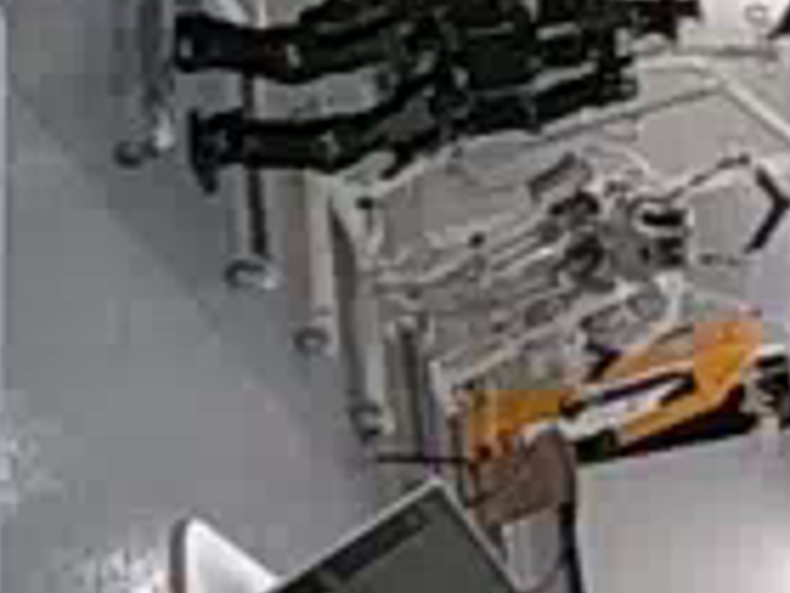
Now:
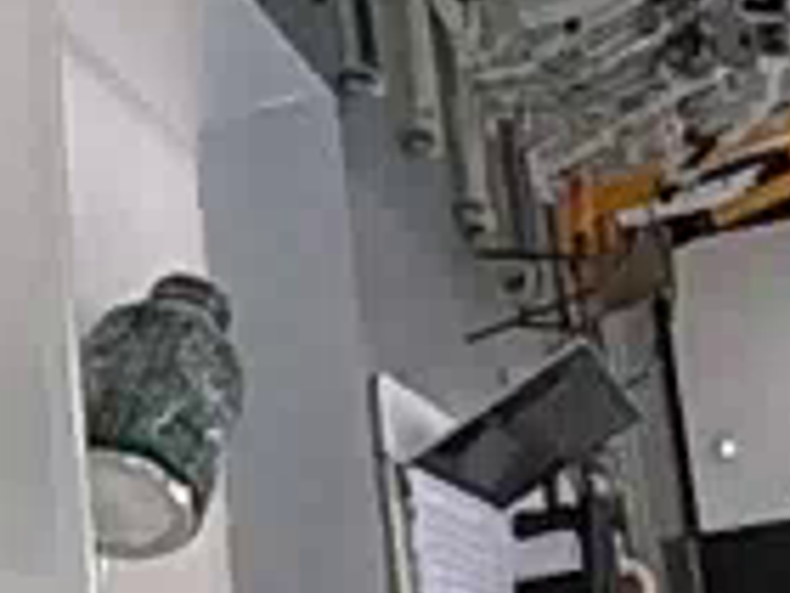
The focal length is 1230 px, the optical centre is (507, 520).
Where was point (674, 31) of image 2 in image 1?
[574, 242]
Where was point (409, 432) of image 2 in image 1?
[224, 592]
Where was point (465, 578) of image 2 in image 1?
out of view
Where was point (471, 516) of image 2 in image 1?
out of view
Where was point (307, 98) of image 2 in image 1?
out of view
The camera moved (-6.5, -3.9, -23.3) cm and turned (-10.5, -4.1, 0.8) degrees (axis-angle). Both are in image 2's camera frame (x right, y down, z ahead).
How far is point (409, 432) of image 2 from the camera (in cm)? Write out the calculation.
Match in image 1: (224, 592)
Lens distortion: small
Corrected for the turn = (224, 592) rotated by (10.5, 4.1, -0.8) degrees = (314, 370)
Shift in x = 314 - 409 = -95 px
Pixels from centre = 314 - 507 = -193 px
Depth = (focal length * move right - pixels from centre * move ahead) / shift = (1230 * (-6.5) - (-193) * (-23.3)) / (-95) = (-7995 - 4496.9) / (-95) = -12491.9 / (-95) = 131.5 cm
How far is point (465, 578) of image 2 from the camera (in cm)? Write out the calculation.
Match in image 1: out of view, so can't triangulate
Estimated depth: about 143.1 cm
